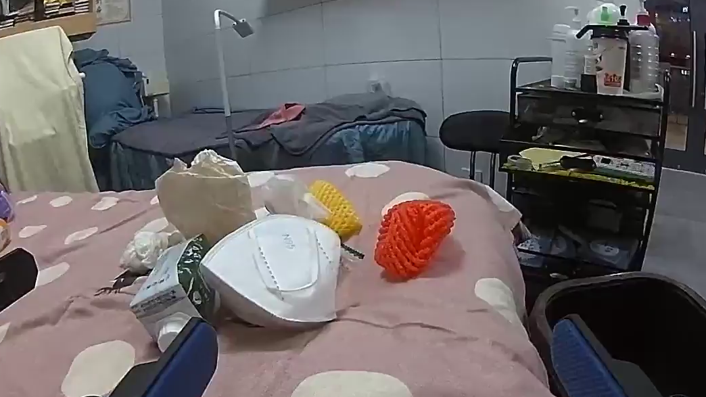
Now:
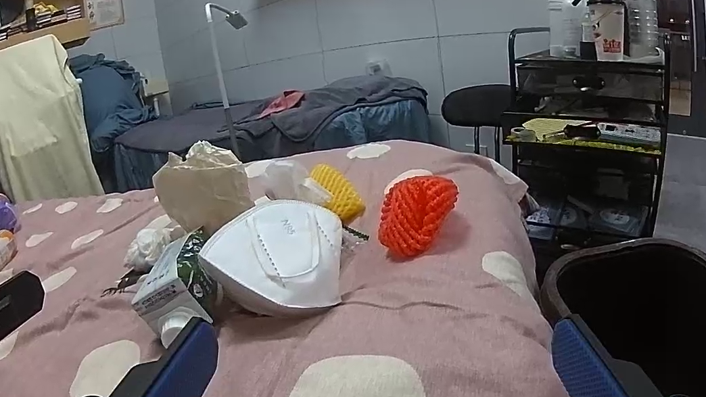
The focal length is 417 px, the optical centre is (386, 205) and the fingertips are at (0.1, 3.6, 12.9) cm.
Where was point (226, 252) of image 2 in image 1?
[228, 262]
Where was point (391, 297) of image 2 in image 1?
[385, 316]
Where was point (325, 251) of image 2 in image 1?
[324, 267]
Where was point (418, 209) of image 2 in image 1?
[415, 233]
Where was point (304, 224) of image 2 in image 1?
[304, 239]
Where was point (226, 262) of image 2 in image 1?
[227, 272]
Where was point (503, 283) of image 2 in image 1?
[494, 309]
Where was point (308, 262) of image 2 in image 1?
[307, 277]
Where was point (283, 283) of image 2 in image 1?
[282, 296]
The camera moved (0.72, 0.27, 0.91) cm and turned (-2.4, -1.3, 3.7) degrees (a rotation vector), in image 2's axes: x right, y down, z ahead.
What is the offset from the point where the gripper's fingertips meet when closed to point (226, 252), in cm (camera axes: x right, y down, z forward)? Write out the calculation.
Same point in image 1: (228, 262)
Lens distortion: small
Corrected for the turn = (228, 262) rotated by (2.4, 1.3, -3.7) degrees = (243, 254)
Parallax in x = 243 - 226 = 17 px
Pixels from centre = 243 - 386 = -143 px
Depth = (focal length * move right - pixels from centre * move ahead) / parallax = (417 * 0.72 - (-143) * 0.91) / 17 = (300.24 - (-130.13)) / 17 = 430.37 / 17 = 25.3 cm
Right of the camera ≈ -10.3 cm
Down from the camera ≈ 3.0 cm
Offset = (right, down, depth) - fingertips = (-10.3, 3.0, 25.3) - (0.1, 3.6, 12.9) = (-10.4, -0.6, 12.4) cm
Between the fingers? no
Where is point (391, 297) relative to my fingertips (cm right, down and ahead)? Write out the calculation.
Same point in image 1: (385, 316)
Lens distortion: small
Corrected for the turn = (385, 316) rotated by (2.4, 1.3, -3.7) degrees = (401, 297)
Parallax in x = 401 - 391 = 10 px
Pixels from centre = 401 - 386 = 15 px
Depth = (focal length * move right - pixels from centre * move ahead) / parallax = (417 * 0.72 - 15 * 0.91) / 10 = (300.24 - 13.65) / 10 = 286.59 / 10 = 28.7 cm
Right of the camera = (x - centre x) * depth / focal length = (391 - 386) * 28.7 / 417 = 0.3 cm
Down from the camera = (y - centre y) * depth / focal length = (297 - 205) * 28.7 / 417 = 6.3 cm
Offset = (right, down, depth) - fingertips = (0.3, 6.3, 28.7) - (0.1, 3.6, 12.9) = (0.2, 2.7, 15.8) cm
Between the fingers? no
